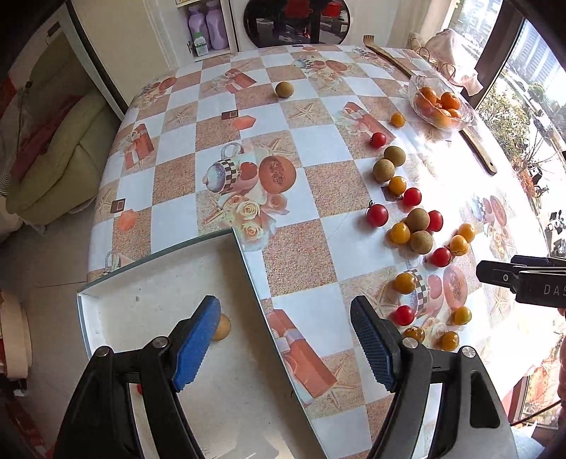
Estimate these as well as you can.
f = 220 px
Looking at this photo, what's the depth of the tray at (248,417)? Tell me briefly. Its depth is about 15.0 cm.
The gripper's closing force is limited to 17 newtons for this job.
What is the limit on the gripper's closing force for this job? The closing force is limited to 17 newtons.
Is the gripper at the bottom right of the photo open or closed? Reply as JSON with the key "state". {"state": "open"}
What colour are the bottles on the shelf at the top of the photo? Purple
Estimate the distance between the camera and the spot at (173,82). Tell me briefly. I'd say 31.9 cm.
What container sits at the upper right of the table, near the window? A clear bowl
